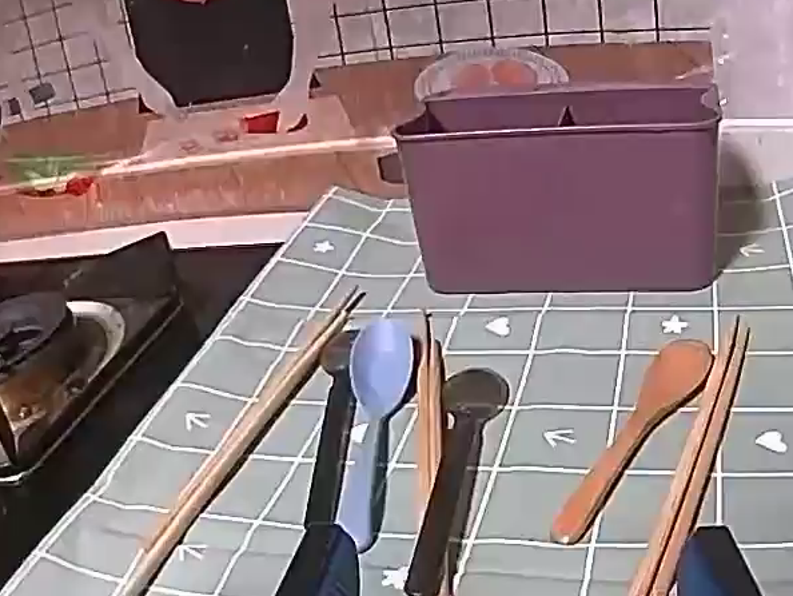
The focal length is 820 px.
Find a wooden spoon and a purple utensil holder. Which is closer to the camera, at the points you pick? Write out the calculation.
Wooden spoon: pixel (680, 368), depth ≈ 40.5 cm
Purple utensil holder: pixel (576, 187), depth ≈ 46.0 cm
Compare the depths: 40.5 < 46.0
Answer: wooden spoon
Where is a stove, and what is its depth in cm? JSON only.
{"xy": [64, 344], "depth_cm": 47.1}
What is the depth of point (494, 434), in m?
0.39
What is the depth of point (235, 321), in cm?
50.2
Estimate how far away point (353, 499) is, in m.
0.36
